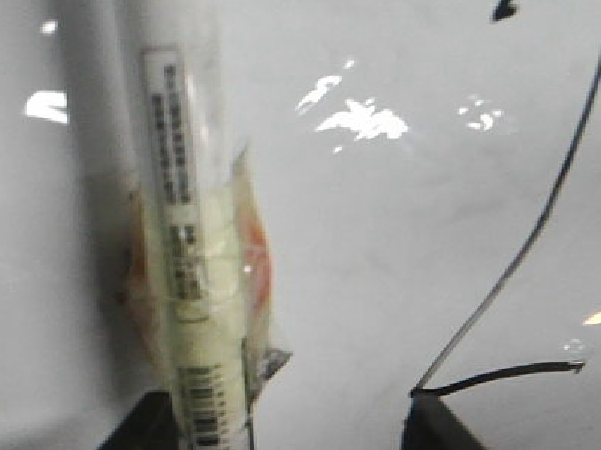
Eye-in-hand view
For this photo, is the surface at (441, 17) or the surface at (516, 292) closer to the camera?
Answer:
The surface at (441, 17).
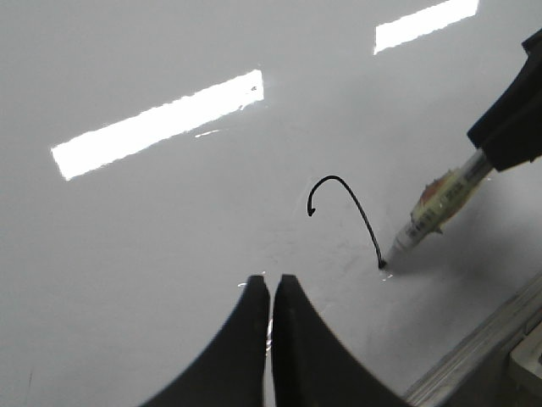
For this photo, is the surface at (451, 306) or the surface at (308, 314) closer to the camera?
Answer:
The surface at (308, 314).
